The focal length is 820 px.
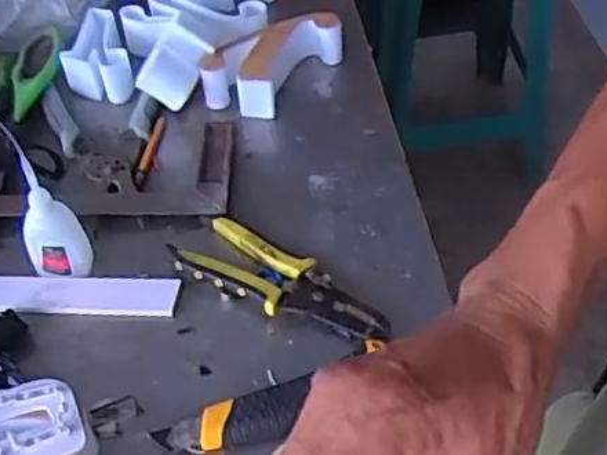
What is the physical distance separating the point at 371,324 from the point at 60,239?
0.761ft

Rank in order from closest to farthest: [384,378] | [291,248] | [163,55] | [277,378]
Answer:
[384,378]
[277,378]
[291,248]
[163,55]

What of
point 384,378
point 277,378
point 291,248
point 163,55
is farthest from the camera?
point 163,55

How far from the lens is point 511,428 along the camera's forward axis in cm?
28.9

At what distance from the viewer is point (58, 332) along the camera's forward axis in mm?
594

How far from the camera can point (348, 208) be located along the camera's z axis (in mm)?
664

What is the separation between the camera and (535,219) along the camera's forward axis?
0.347 metres

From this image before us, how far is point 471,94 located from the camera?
6.039 feet

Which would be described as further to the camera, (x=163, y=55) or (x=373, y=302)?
(x=163, y=55)

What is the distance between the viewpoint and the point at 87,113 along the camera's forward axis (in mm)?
749

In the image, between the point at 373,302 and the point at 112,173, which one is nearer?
the point at 373,302

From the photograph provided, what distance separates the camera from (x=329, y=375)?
0.967ft

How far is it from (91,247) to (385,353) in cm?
36.5

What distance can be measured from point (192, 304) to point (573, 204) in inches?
13.22

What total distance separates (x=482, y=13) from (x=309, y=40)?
3.790 ft

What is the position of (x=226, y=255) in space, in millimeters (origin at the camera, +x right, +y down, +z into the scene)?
(-59, 22, 631)

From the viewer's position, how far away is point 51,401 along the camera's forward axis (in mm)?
499

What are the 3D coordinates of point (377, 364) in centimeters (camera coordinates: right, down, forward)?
(2.6, 4.9, 29.2)

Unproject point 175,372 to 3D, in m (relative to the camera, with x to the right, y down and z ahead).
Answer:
(-0.087, 0.100, 0.564)

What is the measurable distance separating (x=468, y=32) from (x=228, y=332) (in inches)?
55.93

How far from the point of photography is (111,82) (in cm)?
74.3

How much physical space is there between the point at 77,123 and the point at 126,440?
0.315 metres

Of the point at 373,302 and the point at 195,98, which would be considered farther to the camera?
the point at 195,98
